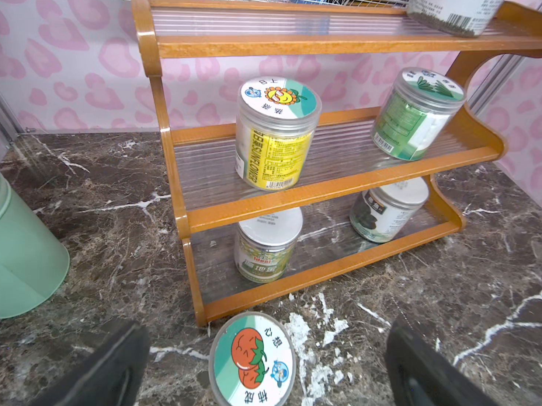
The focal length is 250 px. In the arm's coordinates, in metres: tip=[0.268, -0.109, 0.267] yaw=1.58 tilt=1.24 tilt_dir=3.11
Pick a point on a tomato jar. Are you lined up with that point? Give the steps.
Tomato jar: pixel (252, 357)
Going straight down, the gripper lands at: (241, 396)
Error right in the image ≈ 0.007 m
Error up in the image ≈ 0.028 m
Image right, in the arm's axes = (cos(yaw), sin(yaw)) = (cos(1.58), sin(1.58)) = (-0.009, 1.000)
Image up, in the arm's axes = (-sin(yaw), cos(yaw)) = (-1.000, -0.009)
Move = error right × image right + error up × image up = 0.007 × (-0.009, 1.000) + 0.028 × (-1.000, -0.009) = (-0.028, 0.007) m
New position = tip + move = (0.268, -0.109) + (-0.028, 0.007) = (0.240, -0.102) m
Length of the move = √((-0.028)² + 0.007²) = 0.029 m
Lined up (within 0.02 m)? 0.029 ≥ 0.02, so no
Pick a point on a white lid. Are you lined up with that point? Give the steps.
White lid: pixel (274, 229)
Going straight down, the gripper lands at: (241, 396)
Error right in the image ≈ 0.026 m
Error up in the image ≈ 0.144 m
Image right, in the arm's axes = (cos(yaw), sin(yaw)) = (cos(1.58), sin(1.58)) = (-0.009, 1.000)
Image up, in the arm's axes = (-sin(yaw), cos(yaw)) = (-1.000, -0.009)
Move = error right × image right + error up × image up = 0.026 × (-0.009, 1.000) + 0.144 × (-1.000, -0.009) = (-0.144, 0.025) m
New position = tip + move = (0.268, -0.109) + (-0.144, 0.025) = (0.124, -0.084) m
Length of the move = √((-0.144)² + 0.025²) = 0.146 m
Lined up (within 0.02 m)? 0.146 ≥ 0.02, so no
